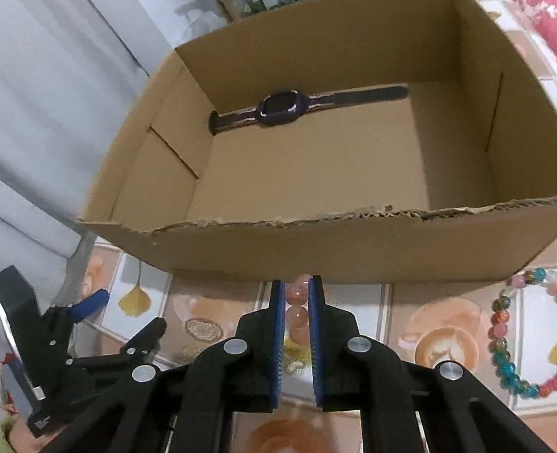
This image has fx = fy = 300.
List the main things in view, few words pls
cardboard box, watch, beaded bracelet, pink beads, patterned cloth, black gripper
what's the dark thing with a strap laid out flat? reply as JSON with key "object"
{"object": "watch"}
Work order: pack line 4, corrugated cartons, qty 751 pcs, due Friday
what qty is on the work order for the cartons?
751 pcs
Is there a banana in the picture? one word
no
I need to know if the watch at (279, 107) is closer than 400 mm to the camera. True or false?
True.
